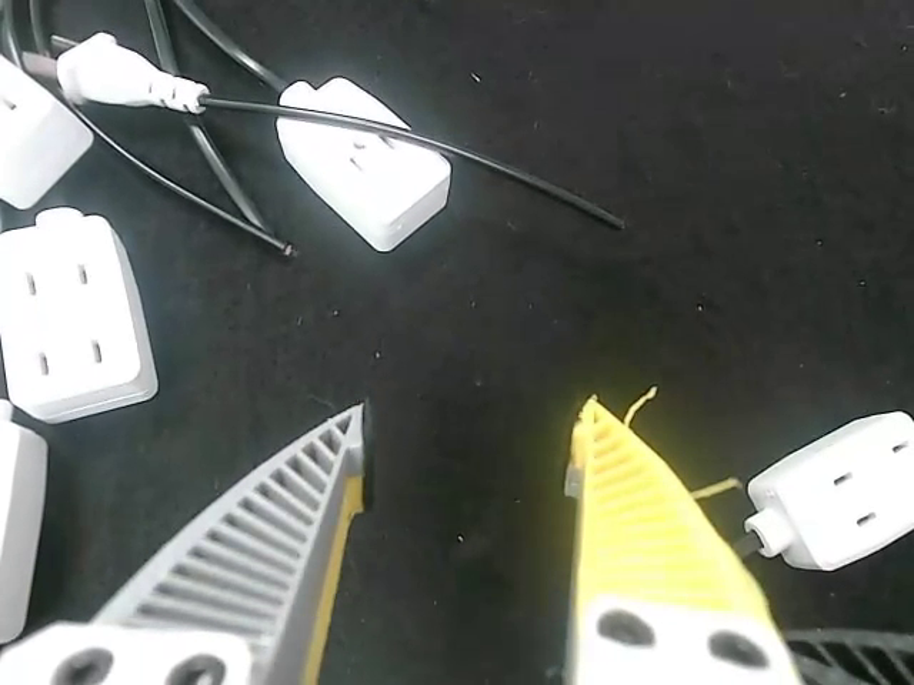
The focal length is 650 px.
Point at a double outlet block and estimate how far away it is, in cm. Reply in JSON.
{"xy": [70, 316], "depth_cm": 15.9}
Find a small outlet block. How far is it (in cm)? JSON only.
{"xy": [836, 485], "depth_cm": 17.6}
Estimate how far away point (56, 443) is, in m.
0.168
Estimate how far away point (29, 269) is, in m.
0.161
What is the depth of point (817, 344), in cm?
20.8
